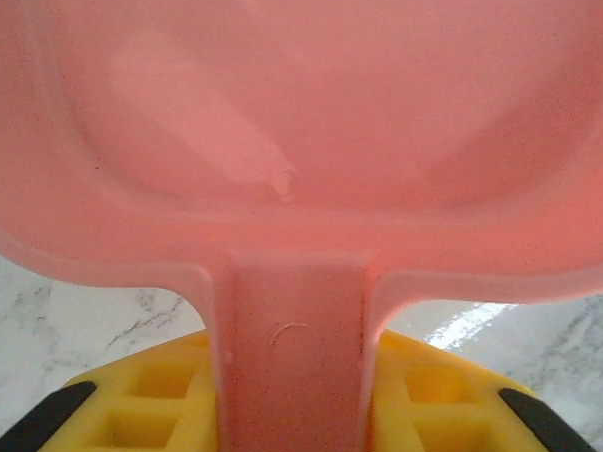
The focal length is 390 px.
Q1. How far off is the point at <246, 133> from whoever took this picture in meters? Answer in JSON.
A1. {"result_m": 0.127}

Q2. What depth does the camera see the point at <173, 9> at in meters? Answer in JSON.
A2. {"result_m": 0.122}

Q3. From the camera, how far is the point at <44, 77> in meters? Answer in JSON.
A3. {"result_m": 0.123}

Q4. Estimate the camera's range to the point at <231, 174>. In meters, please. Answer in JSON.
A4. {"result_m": 0.129}

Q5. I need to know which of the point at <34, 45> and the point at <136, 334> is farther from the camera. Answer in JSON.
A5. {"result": "point at <136, 334>"}

